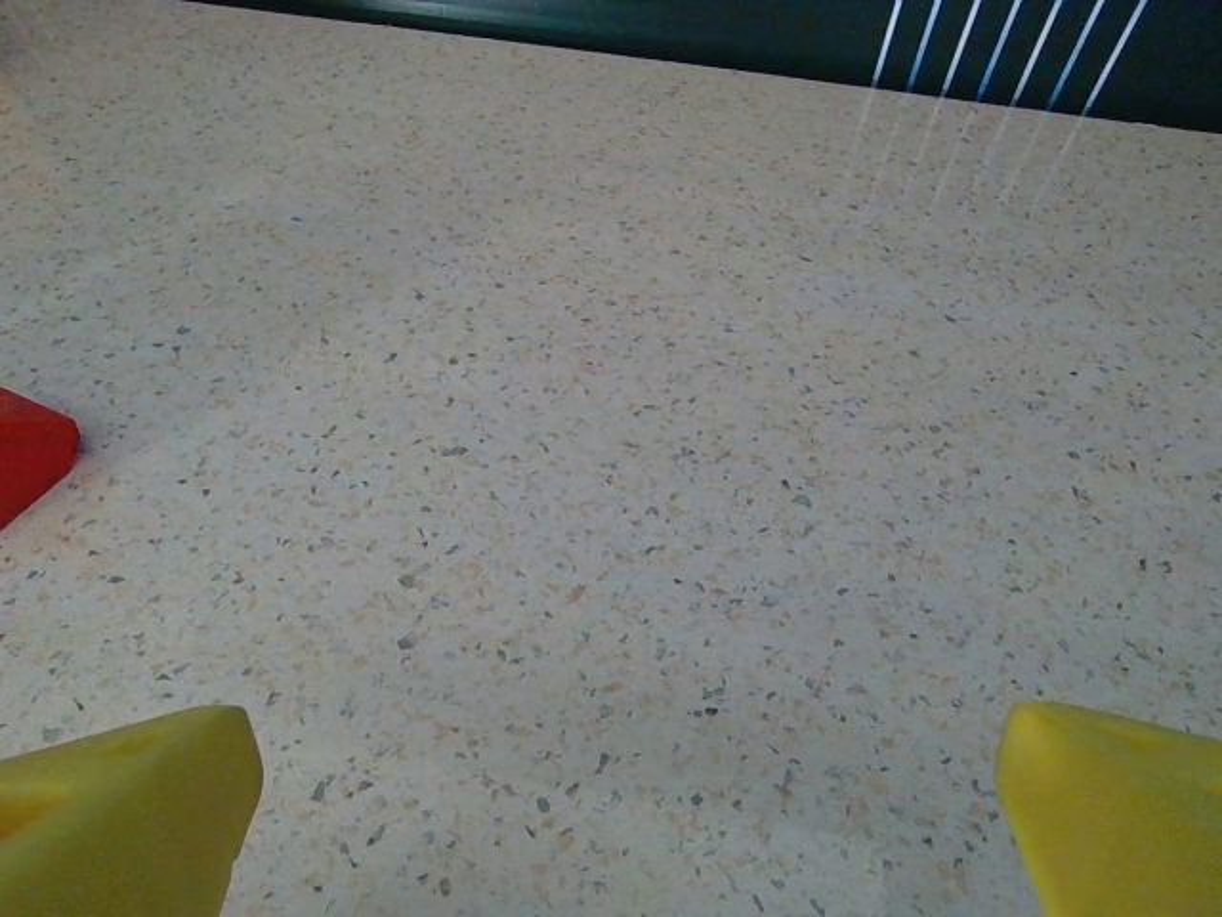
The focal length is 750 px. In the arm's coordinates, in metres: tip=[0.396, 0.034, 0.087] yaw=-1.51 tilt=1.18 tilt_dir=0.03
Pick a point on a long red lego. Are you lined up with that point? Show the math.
Long red lego: pixel (41, 440)
Going straight down, the gripper lands at: (600, 884)
Error right in the picture: about -0.152 m
Error up in the picture: about 0.102 m
Picture right, in the arm's axes = (cos(yaw), sin(yaw)) = (cos(-1.51), sin(-1.51)) = (0.061, -0.998)
Picture up, in the arm's axes = (-sin(yaw), cos(yaw)) = (0.998, 0.061)
Move = error right * picture right + error up * picture up = -0.152 * (0.061, -0.998) + 0.102 * (0.998, 0.061) = (0.093, 0.158) m
New position = tip + move = (0.396, 0.034) + (0.093, 0.158) = (0.489, 0.192) m
Distance to move = sqrt(0.093^2 + 0.158^2) = 0.183 m
Lined up (within 0.02 m)? 0.183 >= 0.02, so no
